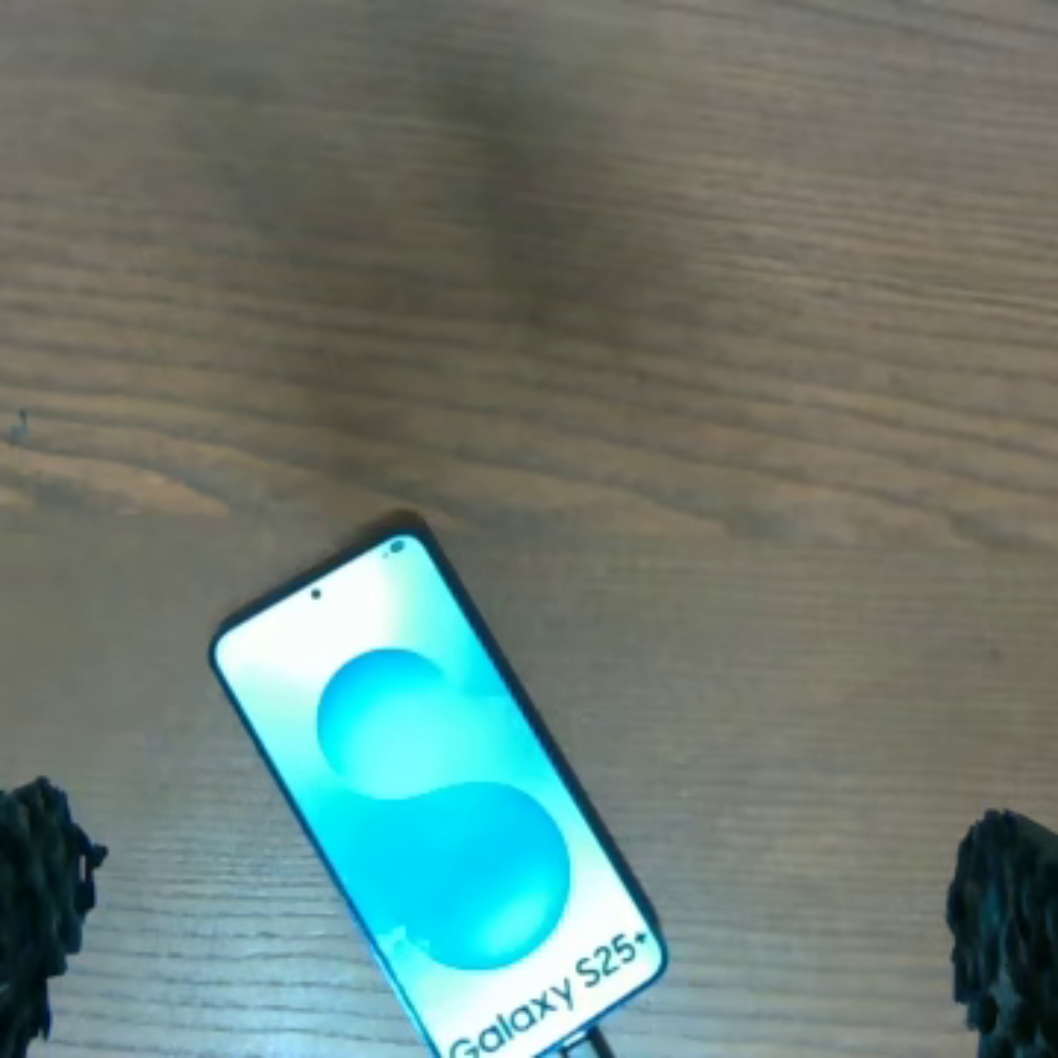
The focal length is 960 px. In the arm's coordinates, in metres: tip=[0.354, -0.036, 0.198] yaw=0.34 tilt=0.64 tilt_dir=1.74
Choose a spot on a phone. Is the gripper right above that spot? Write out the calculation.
Phone: at (445, 800)
Where the gripper would land: (433, 754)
Offset right in the picture ≈ 0.004 m
Offset up in the picture ≈ -0.014 m
Picture right, in the arm's axes = (cos(yaw), sin(yaw)) = (cos(0.34), sin(0.34)) = (0.943, 0.333)
Picture up, in the arm's axes = (-sin(yaw), cos(yaw)) = (-0.333, 0.943)
Move = offset right * picture right + offset up * picture up = 0.004 * (0.943, 0.333) + (-0.014) * (-0.333, 0.943) = (0.008, -0.012) m
Goal = tip + move = (0.354, -0.036) + (0.008, -0.012) = (0.362, -0.048) m
Distance to move = sqrt(0.008^2 + (-0.012)^2) = 0.014 m
Lined up (within 0.02 m)? 0.014 < 0.02, so yes
